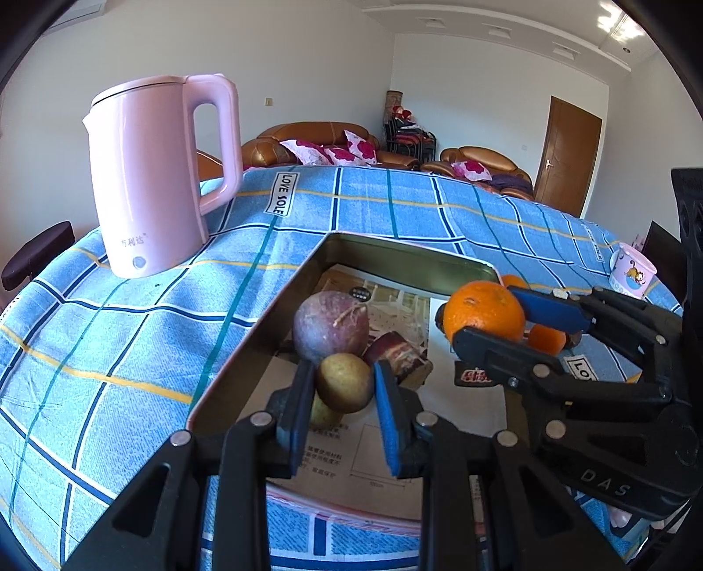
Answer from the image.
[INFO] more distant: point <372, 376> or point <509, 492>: Point <372, 376>
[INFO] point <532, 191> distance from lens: 270 centimetres
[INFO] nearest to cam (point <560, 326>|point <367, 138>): Point <560, 326>
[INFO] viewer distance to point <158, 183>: 21 centimetres
